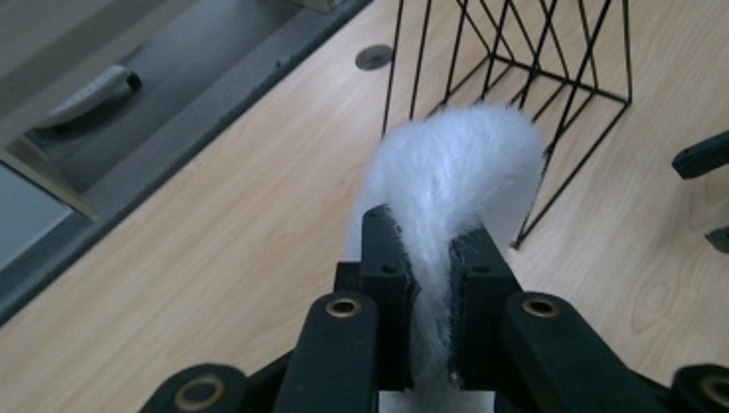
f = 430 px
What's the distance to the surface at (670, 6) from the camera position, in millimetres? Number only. 454
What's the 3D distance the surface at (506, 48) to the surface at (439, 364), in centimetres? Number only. 44.7
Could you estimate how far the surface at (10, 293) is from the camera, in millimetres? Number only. 1249
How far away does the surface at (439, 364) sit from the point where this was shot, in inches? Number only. 3.6
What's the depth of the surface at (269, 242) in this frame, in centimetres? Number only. 41.6
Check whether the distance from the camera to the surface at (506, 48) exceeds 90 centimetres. No
